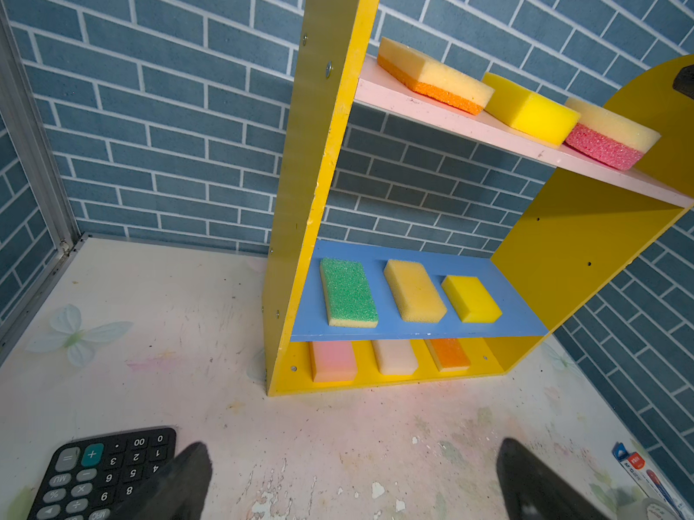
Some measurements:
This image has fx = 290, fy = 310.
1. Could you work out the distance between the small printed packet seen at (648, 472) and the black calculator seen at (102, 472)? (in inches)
35.6 in.
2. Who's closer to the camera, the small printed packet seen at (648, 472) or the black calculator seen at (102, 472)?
The black calculator.
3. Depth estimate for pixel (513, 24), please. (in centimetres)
52.1 cm.
